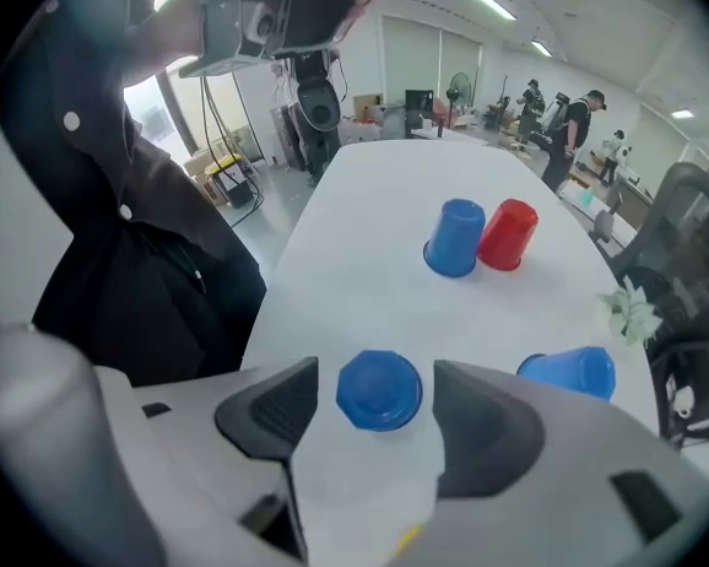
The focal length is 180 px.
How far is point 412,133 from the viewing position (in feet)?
4.420

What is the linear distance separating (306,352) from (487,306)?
0.213 metres

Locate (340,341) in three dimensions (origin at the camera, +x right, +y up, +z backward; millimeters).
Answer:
(-16, -63, -196)

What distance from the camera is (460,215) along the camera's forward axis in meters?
0.160

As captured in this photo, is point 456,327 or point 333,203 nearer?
point 456,327

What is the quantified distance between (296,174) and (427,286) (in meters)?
2.742

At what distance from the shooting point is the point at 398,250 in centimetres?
24.9

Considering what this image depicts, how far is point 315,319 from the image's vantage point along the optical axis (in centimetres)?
21.5

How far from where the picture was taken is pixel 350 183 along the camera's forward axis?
0.375 meters

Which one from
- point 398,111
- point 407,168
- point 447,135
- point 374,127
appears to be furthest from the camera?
point 398,111

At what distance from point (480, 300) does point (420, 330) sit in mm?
84

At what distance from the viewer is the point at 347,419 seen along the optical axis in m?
0.153

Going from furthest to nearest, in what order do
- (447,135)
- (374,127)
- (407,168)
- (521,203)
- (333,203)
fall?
(374,127), (447,135), (407,168), (333,203), (521,203)

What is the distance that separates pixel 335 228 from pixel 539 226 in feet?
1.224

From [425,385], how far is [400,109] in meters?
3.784

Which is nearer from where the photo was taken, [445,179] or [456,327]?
[456,327]

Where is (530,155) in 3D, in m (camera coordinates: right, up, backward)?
(3.633, 2.672, -2.306)

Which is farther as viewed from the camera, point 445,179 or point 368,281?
point 445,179

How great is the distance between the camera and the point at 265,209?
196.5cm

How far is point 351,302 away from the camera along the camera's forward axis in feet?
0.718

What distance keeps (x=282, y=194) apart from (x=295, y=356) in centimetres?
235.9

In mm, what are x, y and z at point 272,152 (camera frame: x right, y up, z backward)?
(-1344, 2032, -2440)

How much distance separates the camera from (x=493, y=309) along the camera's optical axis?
17.9 cm
